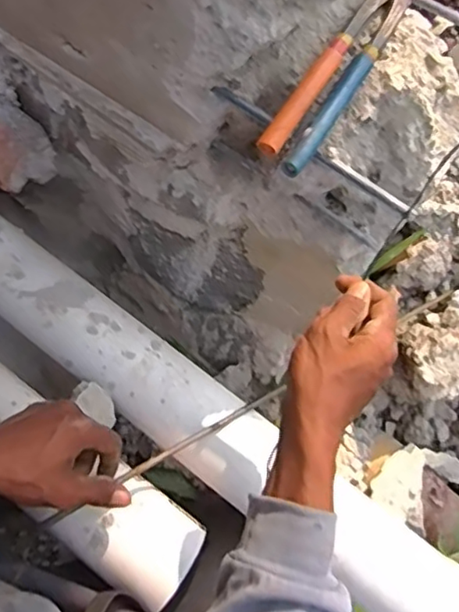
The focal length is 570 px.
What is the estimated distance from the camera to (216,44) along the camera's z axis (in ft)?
1.260

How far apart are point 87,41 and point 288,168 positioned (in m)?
0.210

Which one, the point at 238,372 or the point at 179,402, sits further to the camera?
the point at 238,372

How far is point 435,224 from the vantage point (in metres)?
0.784

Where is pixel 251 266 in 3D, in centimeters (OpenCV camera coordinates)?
(2.4, -4.7, 66.2)

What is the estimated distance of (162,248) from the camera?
699 millimetres

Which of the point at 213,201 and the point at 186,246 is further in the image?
the point at 186,246

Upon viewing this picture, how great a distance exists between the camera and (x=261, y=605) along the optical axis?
1.330ft

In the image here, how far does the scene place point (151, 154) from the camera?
0.522 m

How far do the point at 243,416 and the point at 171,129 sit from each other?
1.004 feet

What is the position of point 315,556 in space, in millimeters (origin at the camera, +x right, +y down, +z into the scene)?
(51, 153, 408)

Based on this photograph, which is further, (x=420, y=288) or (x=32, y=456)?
(x=420, y=288)

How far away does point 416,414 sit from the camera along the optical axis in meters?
0.872

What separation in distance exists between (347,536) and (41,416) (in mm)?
326

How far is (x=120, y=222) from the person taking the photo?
714 mm

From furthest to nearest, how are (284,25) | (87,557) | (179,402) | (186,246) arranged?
(186,246) > (179,402) > (87,557) > (284,25)

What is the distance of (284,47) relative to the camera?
43.5 cm

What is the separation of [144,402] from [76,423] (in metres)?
0.120

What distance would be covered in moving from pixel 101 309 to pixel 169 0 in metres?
0.341

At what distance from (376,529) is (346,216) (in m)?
0.326

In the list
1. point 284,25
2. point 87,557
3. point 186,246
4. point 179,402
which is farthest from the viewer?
point 186,246

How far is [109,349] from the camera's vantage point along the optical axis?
597mm

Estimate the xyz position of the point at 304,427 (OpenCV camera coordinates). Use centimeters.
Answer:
(4.9, 7.9, 42.2)
